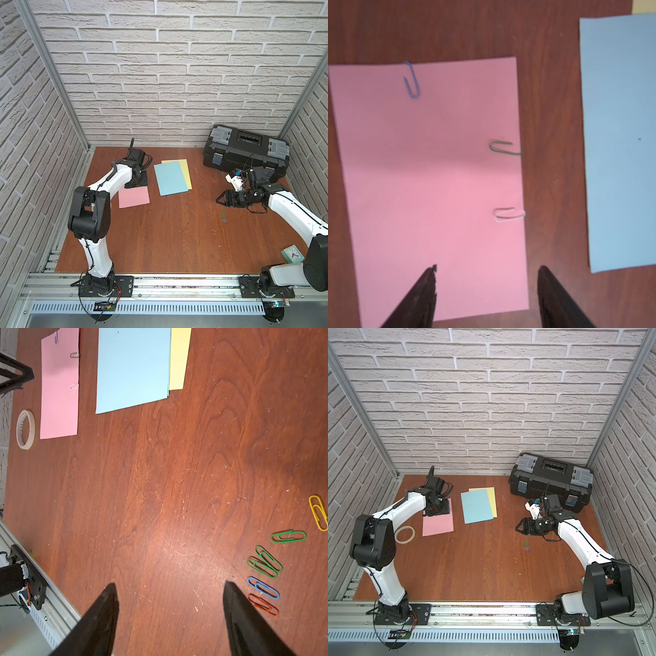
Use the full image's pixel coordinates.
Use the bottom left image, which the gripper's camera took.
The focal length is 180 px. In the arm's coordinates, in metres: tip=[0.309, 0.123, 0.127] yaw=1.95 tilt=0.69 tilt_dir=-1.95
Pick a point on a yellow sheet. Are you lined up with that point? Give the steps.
Yellow sheet: at (179, 359)
Spot straight below the gripper: (231, 539)
Error right in the image ≈ -0.064 m
Error up in the image ≈ 0.199 m
Image right, in the arm's axes = (cos(yaw), sin(yaw)) = (cos(1.95), sin(1.95)) = (-0.370, 0.929)
Image up, in the arm's axes = (-sin(yaw), cos(yaw)) = (-0.929, -0.370)
Move = error right × image right + error up × image up = -0.064 × (-0.370, 0.929) + 0.199 × (-0.929, -0.370) = (-0.161, -0.133) m
Target = tip + move = (0.309, 0.123) + (-0.161, -0.133) = (0.148, -0.010) m
Length of the move = √((-0.161)² + (-0.133)²) = 0.209 m
Lined up (within 0.02 m)? 0.209 ≥ 0.02, so no
